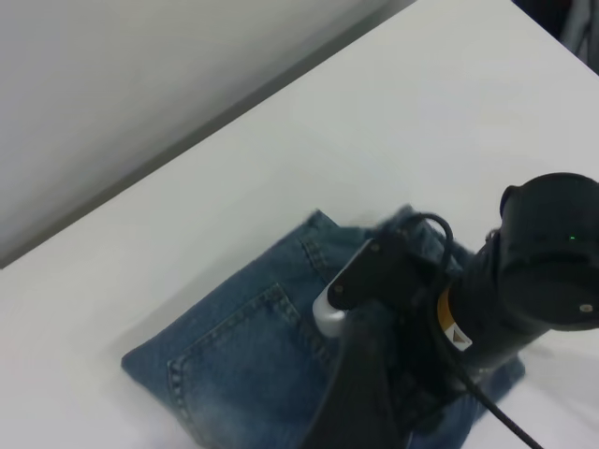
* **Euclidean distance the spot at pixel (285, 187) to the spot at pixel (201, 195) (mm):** 79
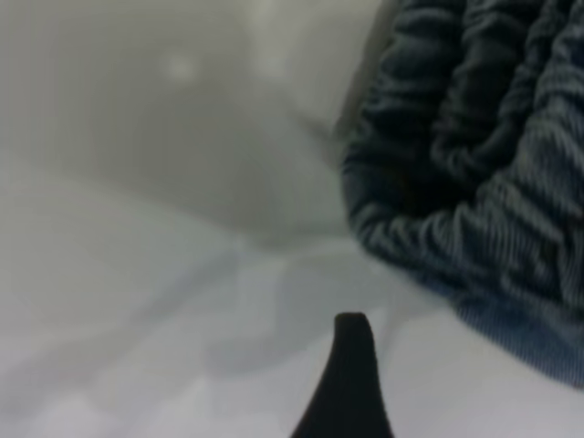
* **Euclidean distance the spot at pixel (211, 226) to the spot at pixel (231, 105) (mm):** 44
